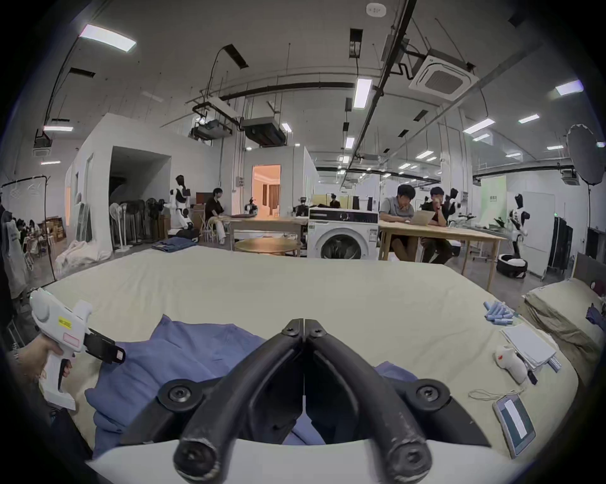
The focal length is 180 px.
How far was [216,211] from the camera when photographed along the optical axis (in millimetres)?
3837

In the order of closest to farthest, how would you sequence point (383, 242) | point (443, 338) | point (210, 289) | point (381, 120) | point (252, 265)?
point (443, 338)
point (210, 289)
point (252, 265)
point (383, 242)
point (381, 120)

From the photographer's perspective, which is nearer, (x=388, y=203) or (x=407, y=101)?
(x=388, y=203)

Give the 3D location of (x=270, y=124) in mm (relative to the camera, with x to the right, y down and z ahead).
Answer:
(-990, -3555, 4642)

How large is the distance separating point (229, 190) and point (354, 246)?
5.645m

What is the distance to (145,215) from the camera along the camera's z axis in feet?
11.872

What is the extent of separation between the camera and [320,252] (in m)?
1.523

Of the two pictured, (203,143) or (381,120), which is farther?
(381,120)

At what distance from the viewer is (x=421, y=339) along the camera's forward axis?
13.33 inches

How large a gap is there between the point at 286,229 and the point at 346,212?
1.894ft

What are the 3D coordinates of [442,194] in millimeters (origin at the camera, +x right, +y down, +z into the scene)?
(1817, -619, 1824)

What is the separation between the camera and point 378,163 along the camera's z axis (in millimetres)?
8166

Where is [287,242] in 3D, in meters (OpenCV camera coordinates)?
(-0.190, 0.001, 2.126)

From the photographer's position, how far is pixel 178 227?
11.993 feet

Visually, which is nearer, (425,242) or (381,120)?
(425,242)

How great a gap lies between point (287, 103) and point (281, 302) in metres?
8.112

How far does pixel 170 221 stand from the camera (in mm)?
4169

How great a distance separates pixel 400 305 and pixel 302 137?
9940mm

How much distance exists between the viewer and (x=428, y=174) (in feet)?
24.871

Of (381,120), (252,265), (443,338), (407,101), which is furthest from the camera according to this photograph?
(381,120)

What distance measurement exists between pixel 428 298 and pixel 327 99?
7845 mm

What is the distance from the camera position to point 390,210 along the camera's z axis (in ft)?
6.856

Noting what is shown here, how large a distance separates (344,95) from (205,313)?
7.765 m
